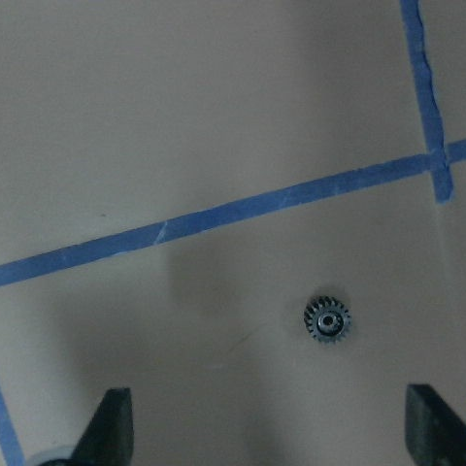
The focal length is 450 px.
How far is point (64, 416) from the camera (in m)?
0.230
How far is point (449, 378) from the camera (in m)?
0.237
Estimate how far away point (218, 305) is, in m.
0.226
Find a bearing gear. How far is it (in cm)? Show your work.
Position in the image: (326, 315)
Edges: (306, 309), (347, 330)
Size in the image = √((347 - 306)² + (330 - 309)²) = 46 px
True size ≈ 2.3 cm
Distance = focal length · true size / size in the image = 450 · 2.3 / 46 = 22.5 cm
